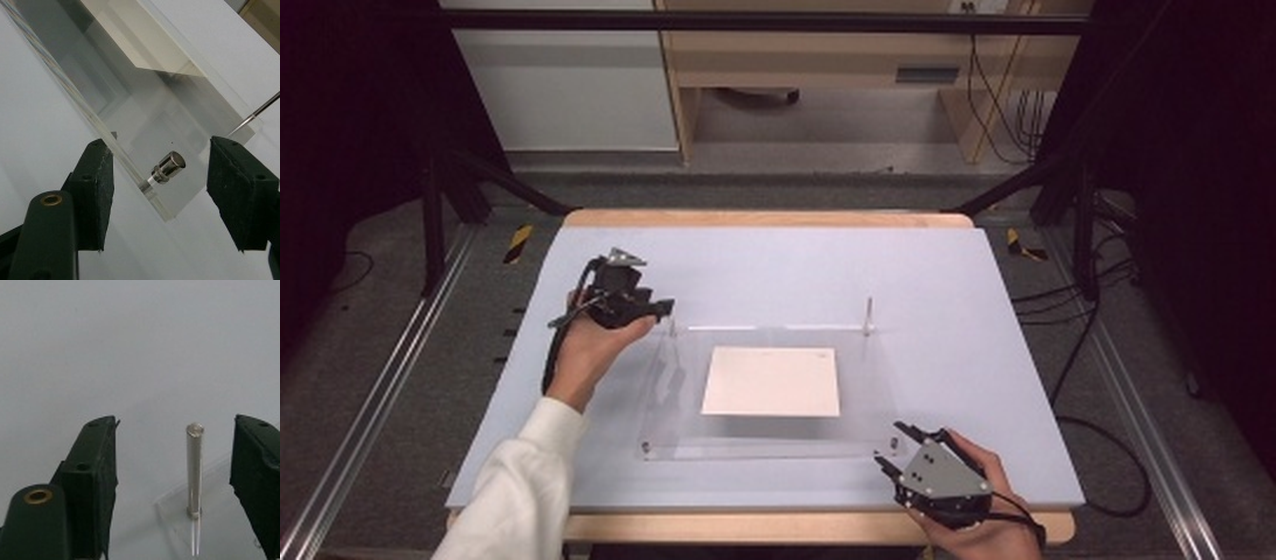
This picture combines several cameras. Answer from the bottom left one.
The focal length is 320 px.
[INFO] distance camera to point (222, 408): 7.8 inches.
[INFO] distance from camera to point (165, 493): 6.8 inches.
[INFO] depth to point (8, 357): 8.3 inches.
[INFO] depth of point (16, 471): 7.0 inches.
